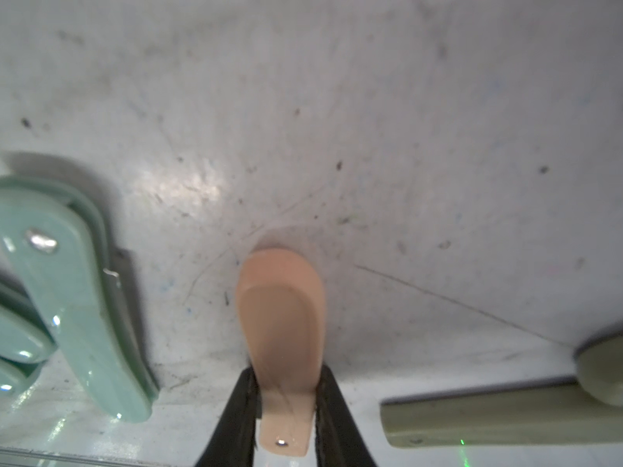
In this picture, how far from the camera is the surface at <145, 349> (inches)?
It's roughly 3.5in from the lens.
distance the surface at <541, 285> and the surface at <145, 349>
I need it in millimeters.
I'd say 122mm.
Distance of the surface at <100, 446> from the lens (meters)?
Estimated at 0.139m.
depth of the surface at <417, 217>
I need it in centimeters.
It's about 6.1cm away.
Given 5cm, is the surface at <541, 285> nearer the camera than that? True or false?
false
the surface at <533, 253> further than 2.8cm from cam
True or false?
true
